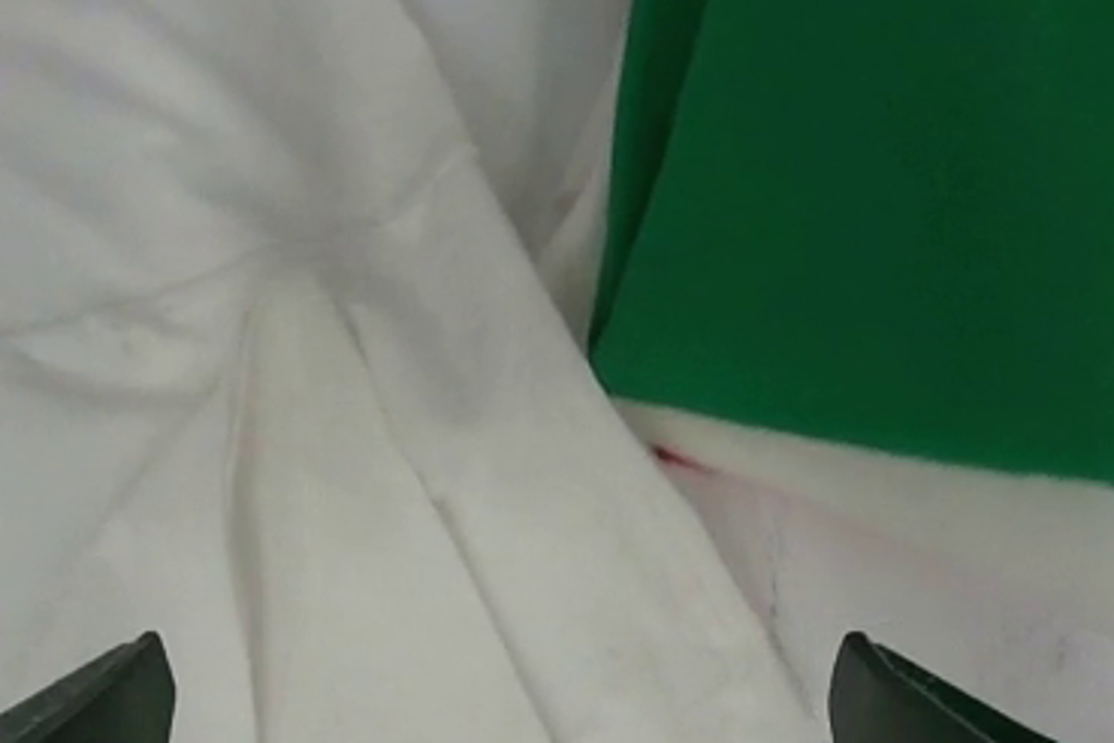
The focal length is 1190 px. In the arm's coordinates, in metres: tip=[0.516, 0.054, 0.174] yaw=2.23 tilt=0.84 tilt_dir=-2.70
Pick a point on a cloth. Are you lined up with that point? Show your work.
Cloth: at (43, 285)
Where the gripper would land if it went straight down: (360, 563)
Error right in the picture ~ -0.073 m
Error up in the picture ~ 0.068 m
Picture right, in the arm's axes = (cos(yaw), sin(yaw)) = (cos(2.23), sin(2.23)) = (-0.612, 0.790)
Picture up, in the arm's axes = (-sin(yaw), cos(yaw)) = (-0.790, -0.612)
Move = error right * picture right + error up * picture up = -0.073 * (-0.612, 0.790) + 0.068 * (-0.790, -0.612) = (-0.009, -0.099) m
Goal = tip + move = (0.516, 0.054) + (-0.009, -0.099) = (0.507, -0.045) m
Distance to move = sqrt((-0.009)**2 + (-0.099)**2) = 0.099 m
Lined up (within 0.02 m)? 0.099 >= 0.02, so no
